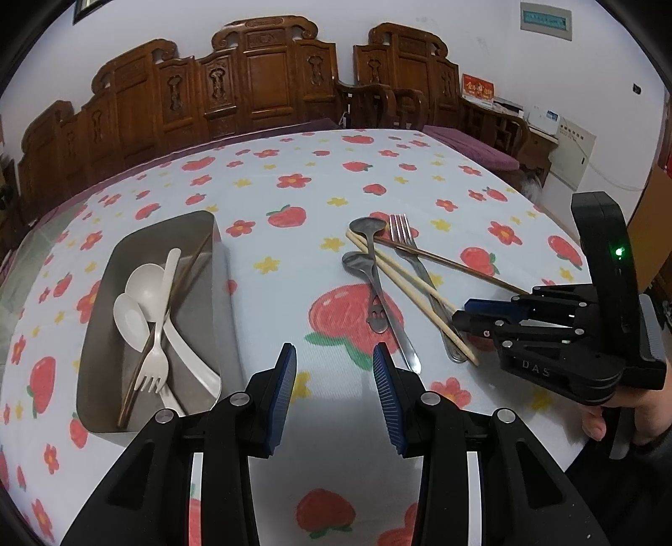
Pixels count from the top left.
(1) Please identify which of the spot at (389, 229) and the spot at (160, 349) is nearest the camera. Format: JSON
Solution: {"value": "spot at (160, 349)"}
(2) camera to the spot at (536, 182) distance pls
(in inches) Format: JSON
Solution: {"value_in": 49.1}
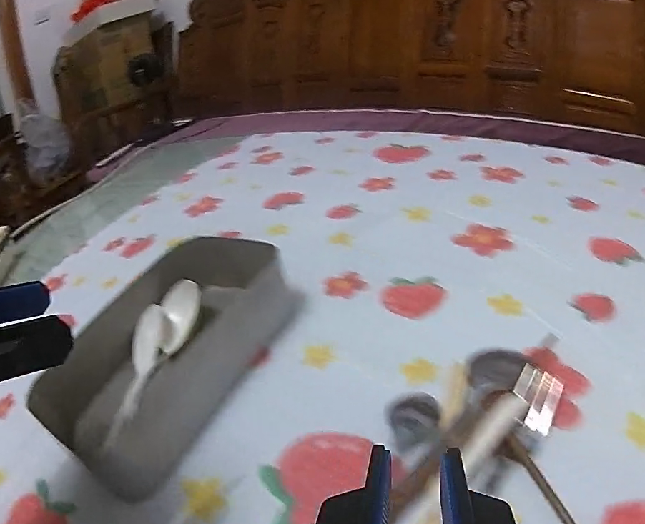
(3) Please identify which of the spot at (412, 299) and the spot at (641, 27) is nearest the camera. Format: JSON
Solution: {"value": "spot at (412, 299)"}
(4) camera to the spot at (198, 471) distance pls
(in inches) Format: JSON
Solution: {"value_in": 9.6}
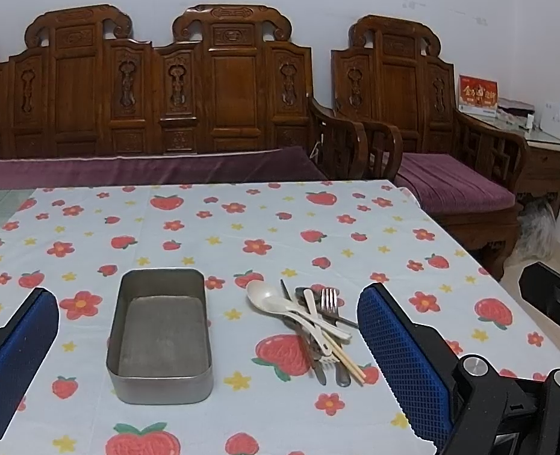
(5) Please identify which of the spot at (80, 96) and the spot at (341, 391) is nearest the camera. Format: JSON
Solution: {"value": "spot at (341, 391)"}
(6) camera to the spot at (161, 8) distance pls
(in inches) Format: JSON
Solution: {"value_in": 52.9}
